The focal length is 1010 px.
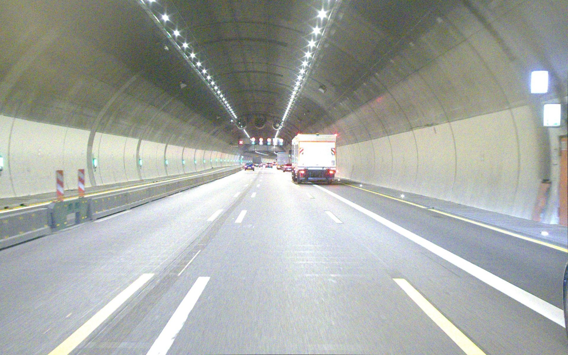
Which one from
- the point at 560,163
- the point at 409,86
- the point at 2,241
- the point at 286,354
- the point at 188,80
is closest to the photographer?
the point at 286,354

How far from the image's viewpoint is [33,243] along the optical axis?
18585 millimetres

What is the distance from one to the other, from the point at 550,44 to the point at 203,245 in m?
9.56

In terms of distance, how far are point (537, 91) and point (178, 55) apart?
3286 centimetres

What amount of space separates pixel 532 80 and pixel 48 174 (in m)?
23.9

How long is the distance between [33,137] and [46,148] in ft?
7.58

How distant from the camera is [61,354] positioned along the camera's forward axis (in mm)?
7907

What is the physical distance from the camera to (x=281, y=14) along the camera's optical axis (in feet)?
147

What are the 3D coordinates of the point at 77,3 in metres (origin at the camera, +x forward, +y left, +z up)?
(32.93, 6.65, 5.51)

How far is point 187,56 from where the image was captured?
5720 cm

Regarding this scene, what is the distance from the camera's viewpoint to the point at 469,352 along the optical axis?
27.1 ft

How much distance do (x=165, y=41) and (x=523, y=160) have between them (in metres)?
23.9

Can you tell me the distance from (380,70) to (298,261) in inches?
1300

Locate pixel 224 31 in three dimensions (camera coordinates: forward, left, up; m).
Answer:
(51.10, 2.88, 7.13)

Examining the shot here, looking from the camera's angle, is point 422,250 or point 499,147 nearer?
point 422,250

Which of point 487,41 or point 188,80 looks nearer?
point 487,41

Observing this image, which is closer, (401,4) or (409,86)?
(401,4)

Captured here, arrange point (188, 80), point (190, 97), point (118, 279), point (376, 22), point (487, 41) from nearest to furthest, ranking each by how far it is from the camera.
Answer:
point (118, 279) < point (487, 41) < point (376, 22) < point (188, 80) < point (190, 97)

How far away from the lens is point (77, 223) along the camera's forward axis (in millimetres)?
22460

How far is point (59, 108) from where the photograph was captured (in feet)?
141

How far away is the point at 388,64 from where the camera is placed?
44.3m

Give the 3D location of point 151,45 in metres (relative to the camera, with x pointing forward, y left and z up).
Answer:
(47.62, 6.16, 6.00)

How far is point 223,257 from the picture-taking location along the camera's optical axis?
16.1 meters
